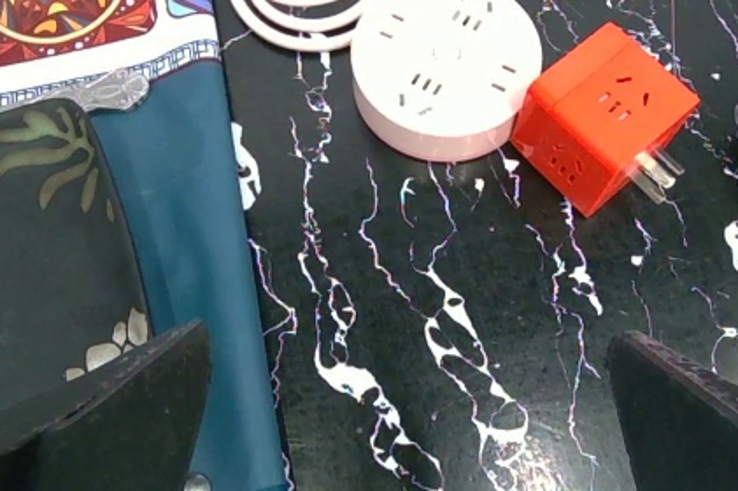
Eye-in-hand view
What lateral correction lines the TCP up with the round white socket seen at x=446, y=51?
Right by 1.2 cm

Given the gripper's current pointing direction, how far ahead of the fingertips is the red cube plug seen at x=602, y=113?
About 16.9 cm

What's the forward offset of the round white socket seen at x=446, y=51 from the fingertips along the tool axis?
About 22.8 cm

The gripper needs to line up with the red cube plug seen at x=602, y=113; what side-to-side move does that take?
Right by 8.3 cm

